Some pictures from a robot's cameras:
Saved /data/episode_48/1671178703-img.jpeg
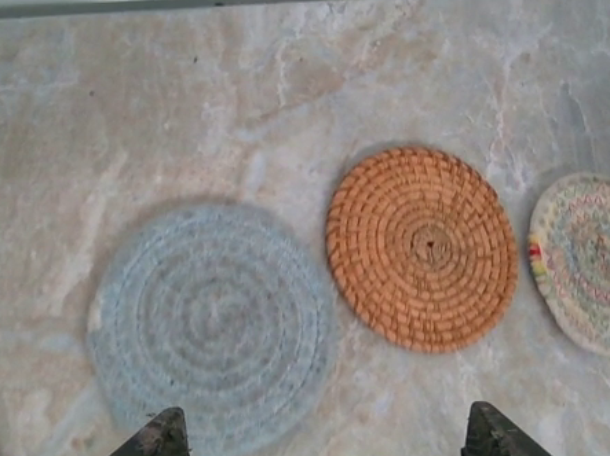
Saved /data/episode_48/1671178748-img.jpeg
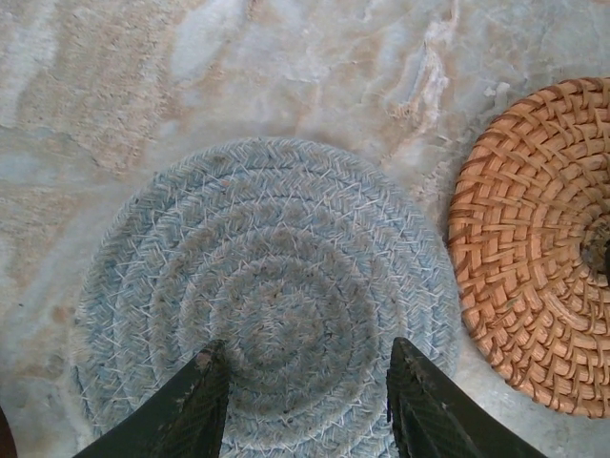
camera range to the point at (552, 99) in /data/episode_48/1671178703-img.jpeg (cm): 33
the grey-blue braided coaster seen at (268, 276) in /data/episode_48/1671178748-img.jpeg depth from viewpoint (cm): 10
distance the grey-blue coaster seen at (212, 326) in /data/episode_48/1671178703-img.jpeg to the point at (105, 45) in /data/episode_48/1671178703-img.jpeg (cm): 14
